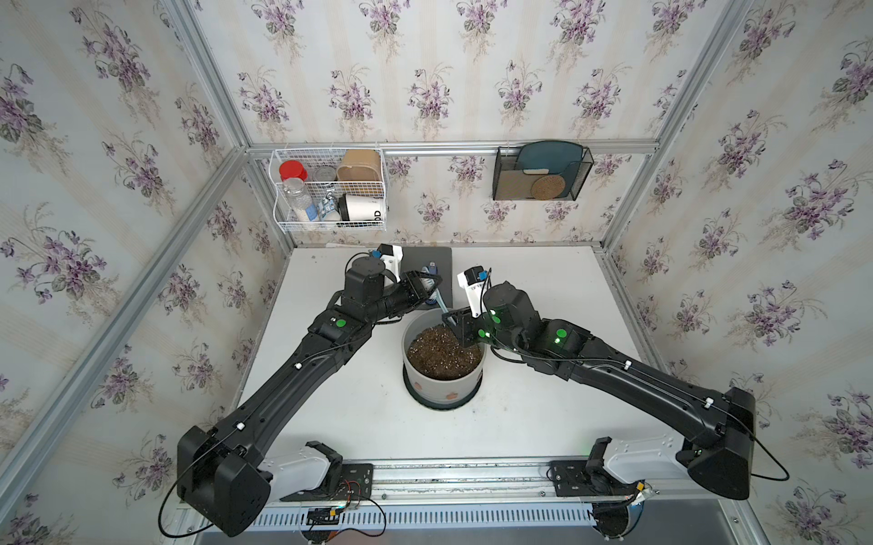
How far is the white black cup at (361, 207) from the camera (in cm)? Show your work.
Edges: (339, 207), (383, 207)
True size: about 12.2 cm
Size in the image = 383 - 339 = 44 px
Focal length: about 330 px
Distance from the camera = focal length * true size / size in the image = 330 * 12.2 / 44 = 91.5 cm
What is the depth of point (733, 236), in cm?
78.4
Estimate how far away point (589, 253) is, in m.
1.213
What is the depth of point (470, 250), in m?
1.228
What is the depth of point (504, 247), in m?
1.232
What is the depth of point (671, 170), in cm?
95.5
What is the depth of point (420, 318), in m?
0.831
